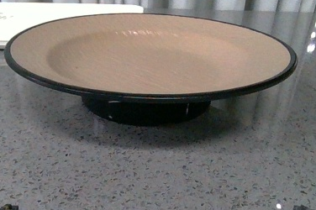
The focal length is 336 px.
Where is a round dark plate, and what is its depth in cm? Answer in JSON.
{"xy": [150, 52], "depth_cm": 33.3}
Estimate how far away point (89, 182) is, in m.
0.195
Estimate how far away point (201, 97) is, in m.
0.189
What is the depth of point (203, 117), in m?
0.266
